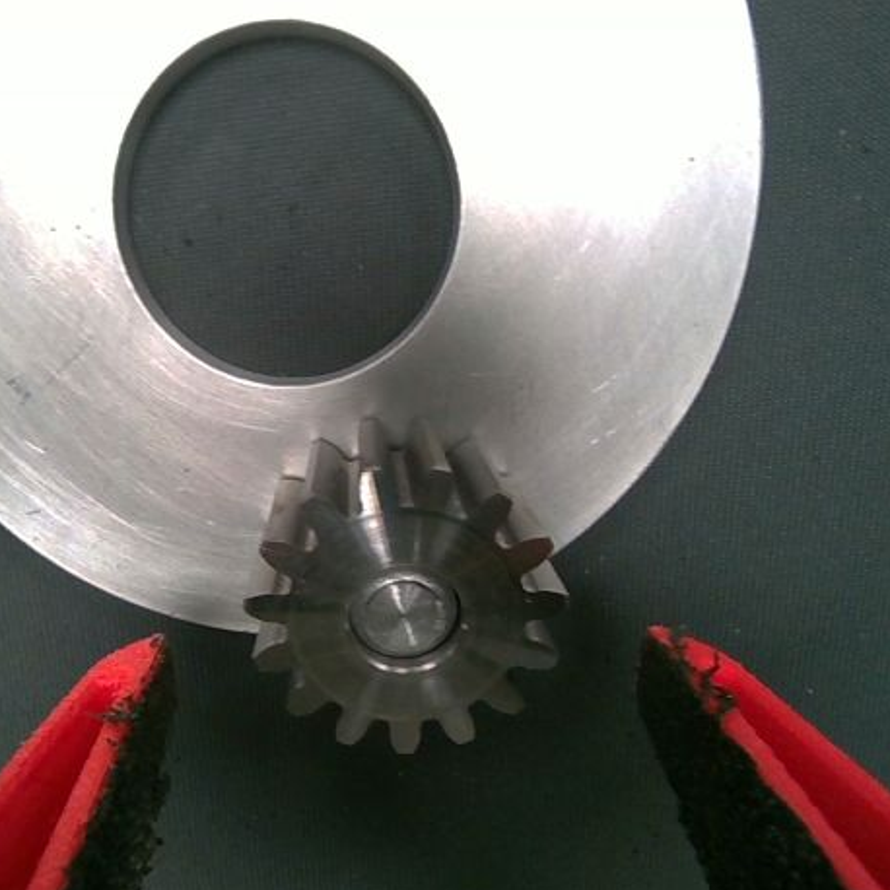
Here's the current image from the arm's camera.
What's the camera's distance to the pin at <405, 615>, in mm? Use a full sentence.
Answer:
In this image, the depth of the pin at <405, 615> is roughly 98mm.
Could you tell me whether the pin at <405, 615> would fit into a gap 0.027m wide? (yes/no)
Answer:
Yes
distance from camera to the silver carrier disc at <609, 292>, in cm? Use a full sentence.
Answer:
Looking through the camera, the silver carrier disc at <609, 292> is about 11.1cm away.
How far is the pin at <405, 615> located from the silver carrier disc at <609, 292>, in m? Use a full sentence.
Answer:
Measured in 3D, the distance from the pin at <405, 615> to the silver carrier disc at <609, 292> is 0.057m.
